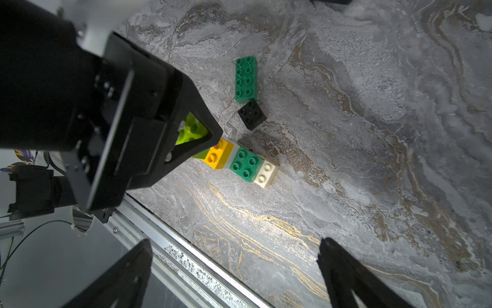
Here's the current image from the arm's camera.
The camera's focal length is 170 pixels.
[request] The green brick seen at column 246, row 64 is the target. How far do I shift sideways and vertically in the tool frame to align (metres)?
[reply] right by 0.011m, up by 0.079m
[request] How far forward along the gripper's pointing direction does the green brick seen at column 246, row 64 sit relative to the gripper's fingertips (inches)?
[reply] 9.4in
